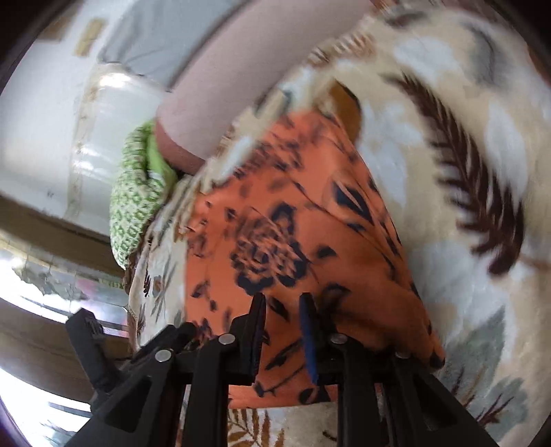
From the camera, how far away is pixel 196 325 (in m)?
0.192

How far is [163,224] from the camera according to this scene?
1.799ft

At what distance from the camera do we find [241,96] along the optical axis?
398 millimetres

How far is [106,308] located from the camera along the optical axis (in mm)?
848

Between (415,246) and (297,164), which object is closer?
(415,246)

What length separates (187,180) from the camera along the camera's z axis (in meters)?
0.569

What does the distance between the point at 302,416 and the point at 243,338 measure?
4.57 inches

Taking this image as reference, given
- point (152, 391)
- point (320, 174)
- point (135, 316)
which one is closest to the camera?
point (152, 391)

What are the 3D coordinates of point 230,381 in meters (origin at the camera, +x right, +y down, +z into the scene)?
(-0.018, 0.052, 0.065)

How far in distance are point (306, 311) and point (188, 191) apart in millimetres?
522

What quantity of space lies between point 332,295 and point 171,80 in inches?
27.44

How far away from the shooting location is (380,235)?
0.106 meters

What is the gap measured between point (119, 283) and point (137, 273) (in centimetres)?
62.5

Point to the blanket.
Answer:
(465,172)

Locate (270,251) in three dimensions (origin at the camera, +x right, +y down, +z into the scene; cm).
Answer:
(-0.6, 0.7, 15.3)

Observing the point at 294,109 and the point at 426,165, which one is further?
the point at 294,109

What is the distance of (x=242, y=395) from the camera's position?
124 millimetres

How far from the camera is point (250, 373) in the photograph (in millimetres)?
65
